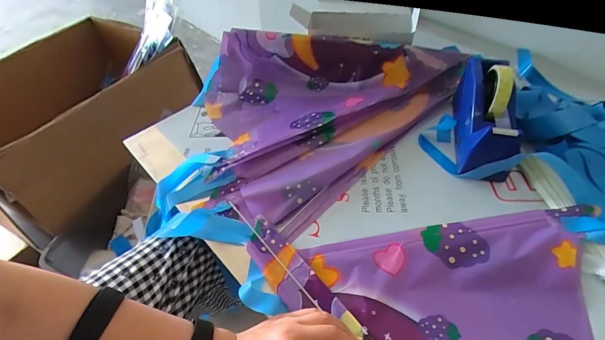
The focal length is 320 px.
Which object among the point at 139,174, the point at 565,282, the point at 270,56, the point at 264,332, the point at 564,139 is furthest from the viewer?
the point at 139,174

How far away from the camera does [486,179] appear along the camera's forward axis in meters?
0.498

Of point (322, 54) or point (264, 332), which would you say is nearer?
point (264, 332)

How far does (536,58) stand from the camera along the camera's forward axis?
78.2 centimetres

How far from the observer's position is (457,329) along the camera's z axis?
1.222 feet

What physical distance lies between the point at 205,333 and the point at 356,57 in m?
0.530

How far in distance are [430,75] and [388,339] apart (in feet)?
1.541

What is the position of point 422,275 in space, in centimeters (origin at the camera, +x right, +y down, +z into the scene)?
(15.1, 13.4, 41.0)

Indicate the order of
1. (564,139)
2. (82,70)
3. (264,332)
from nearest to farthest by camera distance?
(264,332), (564,139), (82,70)

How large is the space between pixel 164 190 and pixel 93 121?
0.577m

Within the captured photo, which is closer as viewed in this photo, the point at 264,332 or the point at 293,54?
the point at 264,332

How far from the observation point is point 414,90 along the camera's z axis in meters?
0.611

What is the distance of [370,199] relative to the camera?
0.494 metres

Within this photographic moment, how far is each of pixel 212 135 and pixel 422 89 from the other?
40.6cm

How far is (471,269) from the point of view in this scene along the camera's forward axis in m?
0.413

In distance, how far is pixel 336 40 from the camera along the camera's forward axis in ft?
2.039

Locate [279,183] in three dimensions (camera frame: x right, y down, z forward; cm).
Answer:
(-3.6, 2.0, 49.9)

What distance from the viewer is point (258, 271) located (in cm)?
42.4

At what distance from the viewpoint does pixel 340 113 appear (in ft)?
1.869

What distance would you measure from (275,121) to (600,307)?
0.530 metres

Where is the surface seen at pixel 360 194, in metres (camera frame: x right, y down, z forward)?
(0.089, 0.038, 0.500)

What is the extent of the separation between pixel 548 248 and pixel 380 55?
1.334 feet

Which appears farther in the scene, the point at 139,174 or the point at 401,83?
the point at 139,174
